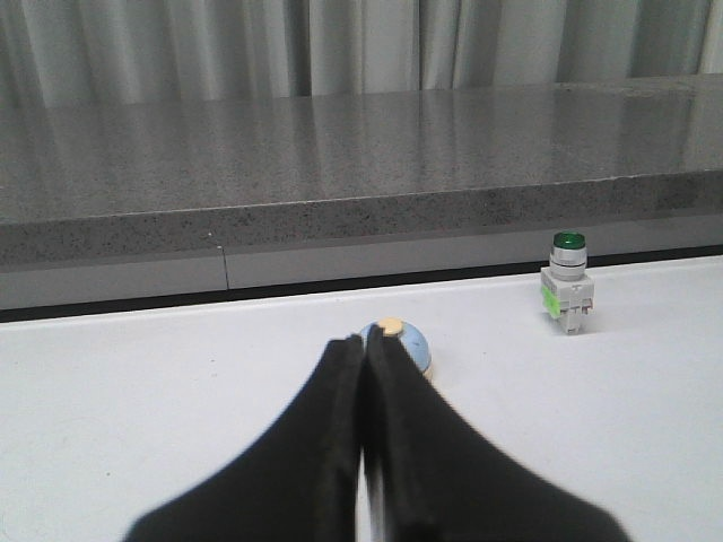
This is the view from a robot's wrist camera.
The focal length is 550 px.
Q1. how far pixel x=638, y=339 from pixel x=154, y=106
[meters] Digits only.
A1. 0.886

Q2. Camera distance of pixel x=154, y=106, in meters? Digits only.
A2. 1.013

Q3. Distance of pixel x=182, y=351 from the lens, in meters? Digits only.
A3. 0.458

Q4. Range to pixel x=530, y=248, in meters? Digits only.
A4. 0.561

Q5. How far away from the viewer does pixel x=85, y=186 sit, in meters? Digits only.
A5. 0.567

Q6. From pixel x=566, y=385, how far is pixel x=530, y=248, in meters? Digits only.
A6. 0.186

